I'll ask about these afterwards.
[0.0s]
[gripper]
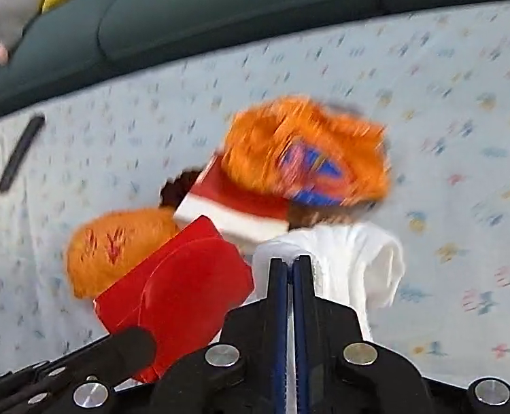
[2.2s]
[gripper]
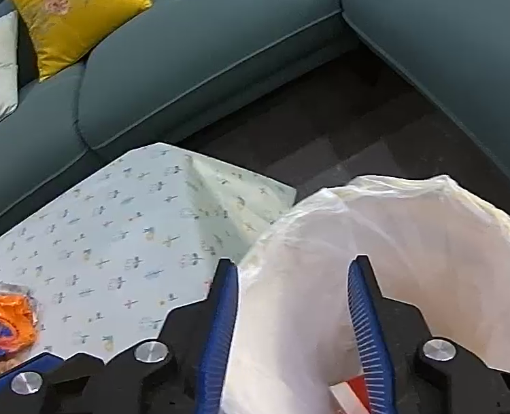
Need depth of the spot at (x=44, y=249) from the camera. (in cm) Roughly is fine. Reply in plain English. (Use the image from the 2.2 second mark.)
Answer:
The camera sees the spot at (x=44, y=249) at a depth of 55 cm.
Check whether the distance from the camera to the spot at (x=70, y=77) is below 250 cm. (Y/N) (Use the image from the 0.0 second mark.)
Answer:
Y
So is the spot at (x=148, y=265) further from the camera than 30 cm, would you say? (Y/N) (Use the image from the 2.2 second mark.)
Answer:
Y
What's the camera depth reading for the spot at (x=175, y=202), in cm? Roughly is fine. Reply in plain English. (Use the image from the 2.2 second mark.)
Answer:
Relative to the camera, the spot at (x=175, y=202) sits at a depth of 49 cm.
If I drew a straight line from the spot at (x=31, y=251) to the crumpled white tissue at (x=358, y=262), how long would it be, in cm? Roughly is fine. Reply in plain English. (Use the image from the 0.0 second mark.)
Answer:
Between the spot at (x=31, y=251) and the crumpled white tissue at (x=358, y=262), the distance is 45 cm.
